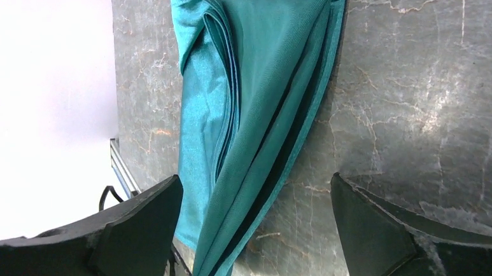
The distance separating the soft teal-green cloth napkin at (258,40) from the fingertips is 92 millimeters.
